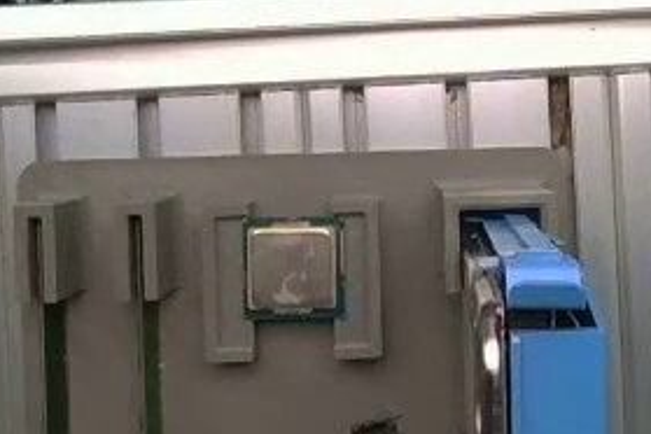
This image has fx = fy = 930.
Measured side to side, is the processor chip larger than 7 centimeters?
No
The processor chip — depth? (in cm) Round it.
The camera is 34 centimeters from the processor chip.
